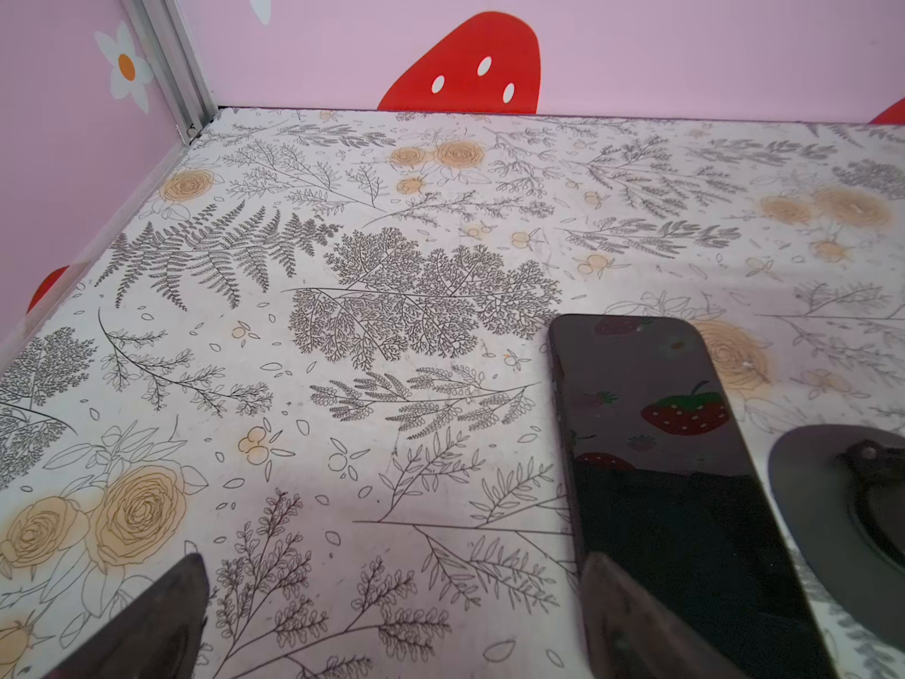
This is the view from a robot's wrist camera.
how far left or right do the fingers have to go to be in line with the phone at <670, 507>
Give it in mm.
Right: 102 mm.
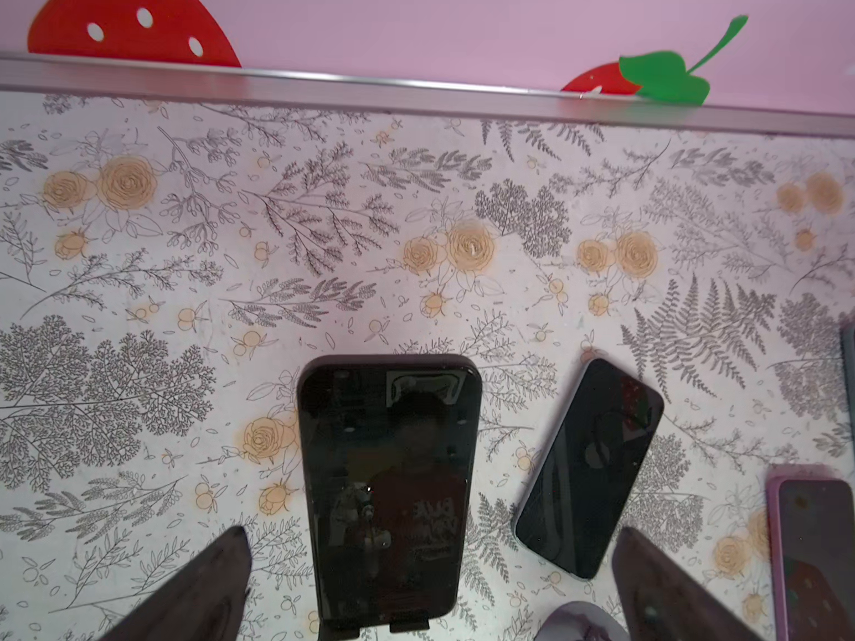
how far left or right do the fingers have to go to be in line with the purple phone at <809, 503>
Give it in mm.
Right: 292 mm.
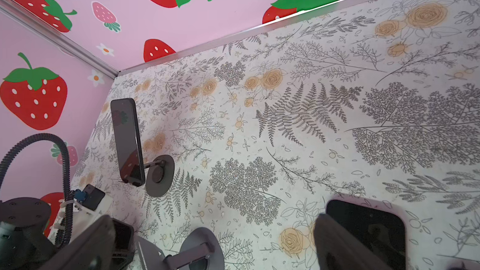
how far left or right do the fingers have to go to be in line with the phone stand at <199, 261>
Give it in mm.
Left: 22 mm.
